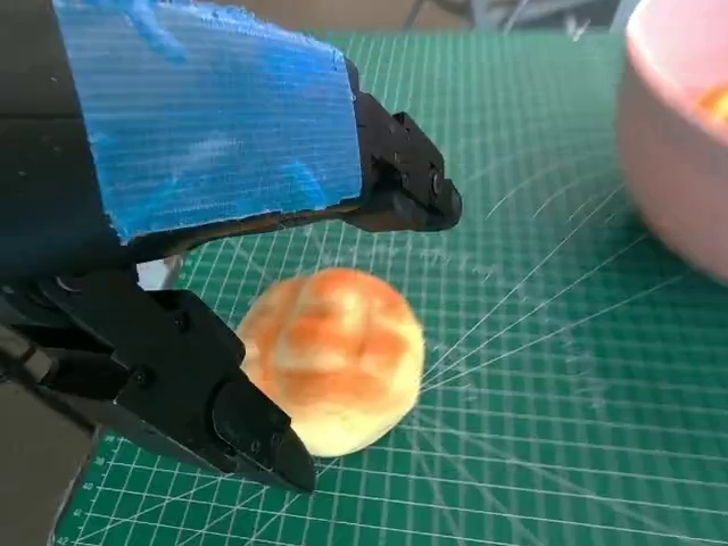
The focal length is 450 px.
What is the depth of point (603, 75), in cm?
33.8
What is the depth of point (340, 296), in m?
0.172
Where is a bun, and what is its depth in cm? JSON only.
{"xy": [332, 356], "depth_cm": 15.5}
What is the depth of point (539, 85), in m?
0.335
